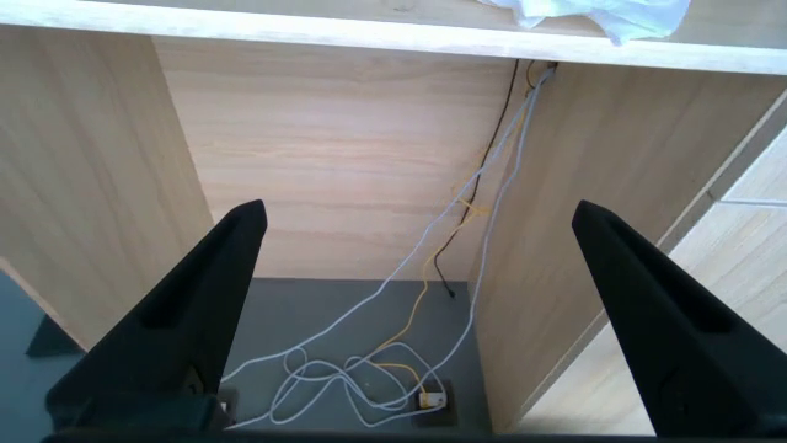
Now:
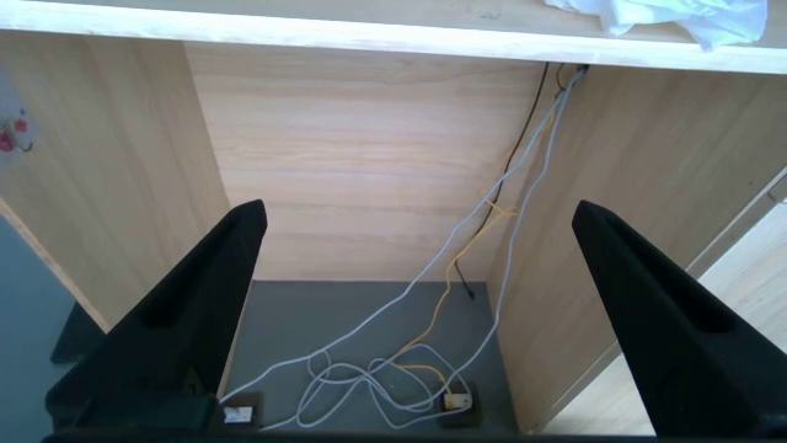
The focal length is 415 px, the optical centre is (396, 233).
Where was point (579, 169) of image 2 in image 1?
[547, 167]
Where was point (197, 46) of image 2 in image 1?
[166, 40]
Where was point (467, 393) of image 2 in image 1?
[442, 391]
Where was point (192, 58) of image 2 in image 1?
[161, 53]
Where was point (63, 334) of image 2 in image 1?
[38, 329]
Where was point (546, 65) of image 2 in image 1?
[516, 63]
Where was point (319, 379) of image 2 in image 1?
[294, 376]
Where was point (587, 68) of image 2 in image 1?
[556, 66]
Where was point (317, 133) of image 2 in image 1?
[290, 130]
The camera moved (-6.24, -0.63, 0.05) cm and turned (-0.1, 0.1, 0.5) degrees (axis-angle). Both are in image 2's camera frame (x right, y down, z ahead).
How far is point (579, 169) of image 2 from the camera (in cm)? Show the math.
Same point in image 1: (547, 167)
Lens distortion: small
Corrected for the turn = (547, 167) rotated by (0.1, -0.1, -0.5) degrees = (546, 165)
Parallax in x = 546 - 579 = -33 px
Pixels from centre = 546 - 396 = 150 px
Depth = (focal length · move right - pixels from centre · move ahead) / parallax = (415 · (-6.24) - 150 · 0.05) / (-33) = (-2589.6 - 7.5) / (-33) = -2597.1 / (-33) = 78.7 cm
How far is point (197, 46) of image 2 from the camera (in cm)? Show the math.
Same point in image 1: (166, 40)
Lens distortion: small
Corrected for the turn = (166, 40) rotated by (0.1, -0.1, -0.5) degrees = (163, 41)
Parallax in x = 163 - 197 = -34 px
Pixels from centre = 163 - 396 = -233 px
Depth = (focal length · move right - pixels from centre · move ahead) / parallax = (415 · (-6.24) - (-233) · 0.05) / (-34) = (-2589.6 - (-11.65)) / (-34) = -2577.95 / (-34) = 75.8 cm
